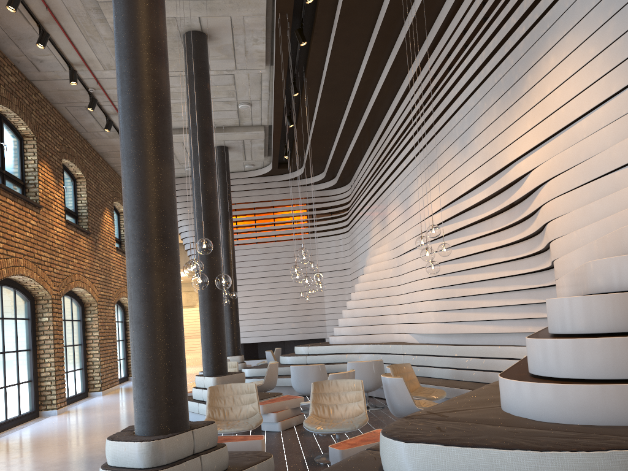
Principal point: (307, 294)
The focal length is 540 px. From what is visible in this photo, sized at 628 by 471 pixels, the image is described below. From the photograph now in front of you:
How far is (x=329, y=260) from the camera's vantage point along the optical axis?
16144 millimetres

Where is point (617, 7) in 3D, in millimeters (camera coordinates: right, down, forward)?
(2170, -2012, 3791)

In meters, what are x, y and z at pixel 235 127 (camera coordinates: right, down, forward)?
(-1.71, -3.93, 12.78)

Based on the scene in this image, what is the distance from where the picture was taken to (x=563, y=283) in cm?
406

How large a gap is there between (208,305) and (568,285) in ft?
18.0

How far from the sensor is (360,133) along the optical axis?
38.4 ft

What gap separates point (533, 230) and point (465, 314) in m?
2.44

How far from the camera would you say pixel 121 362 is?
53.7 ft

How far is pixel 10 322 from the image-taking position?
30.4 feet

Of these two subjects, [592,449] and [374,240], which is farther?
[374,240]

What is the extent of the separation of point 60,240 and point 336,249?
7778 millimetres

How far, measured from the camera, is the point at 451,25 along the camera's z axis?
707 centimetres

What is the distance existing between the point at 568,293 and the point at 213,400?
3885 mm

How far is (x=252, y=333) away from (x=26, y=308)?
763 cm

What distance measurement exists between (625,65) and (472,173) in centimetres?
275

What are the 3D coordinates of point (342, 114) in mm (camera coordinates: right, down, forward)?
(741, -3825, 11515)

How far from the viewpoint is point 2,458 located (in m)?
6.63

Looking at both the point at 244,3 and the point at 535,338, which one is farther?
the point at 244,3

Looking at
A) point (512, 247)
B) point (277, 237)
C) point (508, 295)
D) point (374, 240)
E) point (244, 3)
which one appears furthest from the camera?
point (277, 237)

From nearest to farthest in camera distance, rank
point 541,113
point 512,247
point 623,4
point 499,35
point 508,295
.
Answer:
point 623,4 < point 541,113 < point 499,35 < point 512,247 < point 508,295

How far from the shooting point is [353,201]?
1511 centimetres

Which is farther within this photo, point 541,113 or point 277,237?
point 277,237

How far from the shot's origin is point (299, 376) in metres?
8.27
